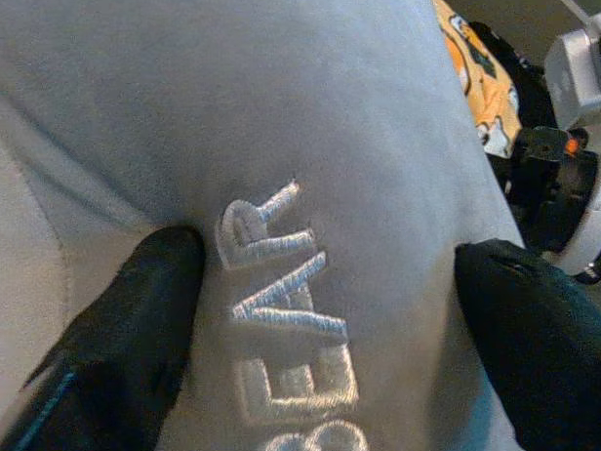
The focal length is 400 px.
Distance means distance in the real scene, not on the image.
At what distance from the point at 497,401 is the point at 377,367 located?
0.101 feet

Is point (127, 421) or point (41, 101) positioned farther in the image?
point (41, 101)

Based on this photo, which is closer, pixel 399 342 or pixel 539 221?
pixel 399 342

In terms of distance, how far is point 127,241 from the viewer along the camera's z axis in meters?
0.100

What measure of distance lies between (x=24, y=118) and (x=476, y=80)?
637 millimetres

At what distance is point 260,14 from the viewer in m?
0.091

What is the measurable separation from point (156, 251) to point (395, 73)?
7.5 cm

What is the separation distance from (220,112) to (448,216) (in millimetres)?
62

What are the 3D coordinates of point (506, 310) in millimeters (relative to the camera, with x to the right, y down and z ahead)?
(40, 17, 77)

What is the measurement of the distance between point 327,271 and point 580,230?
0.133m

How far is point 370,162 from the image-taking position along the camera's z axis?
93 millimetres

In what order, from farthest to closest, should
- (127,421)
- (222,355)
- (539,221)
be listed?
(539,221) → (222,355) → (127,421)

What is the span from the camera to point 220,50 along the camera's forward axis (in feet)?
0.293

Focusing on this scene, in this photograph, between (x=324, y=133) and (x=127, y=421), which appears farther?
(x=324, y=133)

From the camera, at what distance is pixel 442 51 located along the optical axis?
0.413 feet

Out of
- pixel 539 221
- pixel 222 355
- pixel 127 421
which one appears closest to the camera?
pixel 127 421

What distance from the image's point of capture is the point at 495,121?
60.3 cm

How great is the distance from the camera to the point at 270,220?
0.291ft

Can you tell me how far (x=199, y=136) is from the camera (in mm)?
92

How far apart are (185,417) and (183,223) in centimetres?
4.4

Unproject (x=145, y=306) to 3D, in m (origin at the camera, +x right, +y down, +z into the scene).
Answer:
(-0.026, 0.014, 0.067)

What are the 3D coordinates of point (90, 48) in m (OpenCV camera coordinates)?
(-0.048, -0.041, 0.091)

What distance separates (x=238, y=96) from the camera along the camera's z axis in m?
0.090
